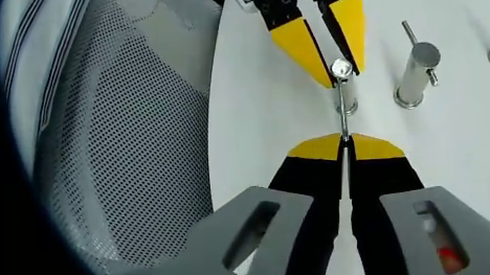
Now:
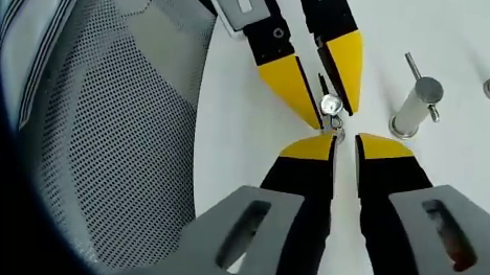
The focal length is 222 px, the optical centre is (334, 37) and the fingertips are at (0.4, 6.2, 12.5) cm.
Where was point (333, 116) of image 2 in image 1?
[344, 80]
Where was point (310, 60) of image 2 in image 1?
[317, 24]
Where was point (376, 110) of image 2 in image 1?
[381, 79]
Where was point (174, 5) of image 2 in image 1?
[181, 1]
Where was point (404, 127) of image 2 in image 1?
[408, 96]
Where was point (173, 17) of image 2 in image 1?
[180, 12]
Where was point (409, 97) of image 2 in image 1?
[409, 64]
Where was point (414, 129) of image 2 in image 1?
[418, 98]
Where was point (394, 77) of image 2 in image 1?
[395, 50]
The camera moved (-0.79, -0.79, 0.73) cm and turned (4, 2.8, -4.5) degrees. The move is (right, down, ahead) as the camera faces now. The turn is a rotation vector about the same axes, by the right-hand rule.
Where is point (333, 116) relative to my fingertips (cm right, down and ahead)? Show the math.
Match in image 1: (344, 80)
Lens distortion: too large to triangulate
Depth by eye ≈ 12.2 cm
Right of the camera ≈ 0.0 cm
Down from the camera ≈ 4.6 cm
Offset = (right, down, depth) − fingertips = (0.0, 4.6, 12.2) − (0.4, 6.2, 12.5) = (-0.4, -1.6, -0.3) cm
Between the fingers? maybe
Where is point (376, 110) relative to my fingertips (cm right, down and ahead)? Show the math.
Match in image 1: (381, 79)
Lens distortion: small
Corrected for the turn = (381, 79) rotated by (-4, -2.8, 4.5) degrees = (366, 98)
Parallax in y = 98 − 110 = -12 px
Pixels from centre = 98 − 37 = 61 px
Depth = (focal length × move down − pixels from centre × move ahead) ÷ parallax = (222 × (-0.79) − 61 × 0.73) ÷ (-12) = (-175.38 − 44.53) ÷ (-12) = -219.91 ÷ (-12) = 18.3 cm
Right of the camera ≈ 3.6 cm
Down from the camera ≈ 6.3 cm
Offset = (right, down, depth) − fingertips = (3.6, 6.3, 18.3) − (0.4, 6.2, 12.5) = (3.2, 0.1, 5.8) cm
Between the fingers? no
